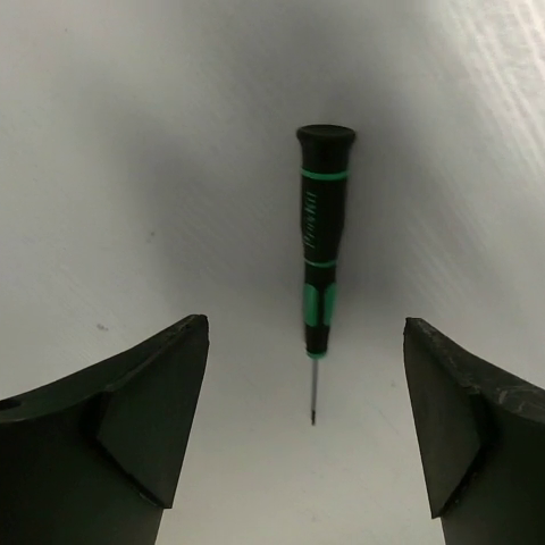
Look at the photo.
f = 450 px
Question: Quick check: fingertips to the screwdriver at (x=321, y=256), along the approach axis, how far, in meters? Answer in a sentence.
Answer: In the gripper's forward direction, the gap from the tips to the screwdriver at (x=321, y=256) measures 0.030 m.

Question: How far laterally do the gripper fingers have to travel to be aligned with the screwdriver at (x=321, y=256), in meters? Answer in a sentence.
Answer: I need to move sideways to line up with the screwdriver at (x=321, y=256), and the move is 0.006 m to the right.

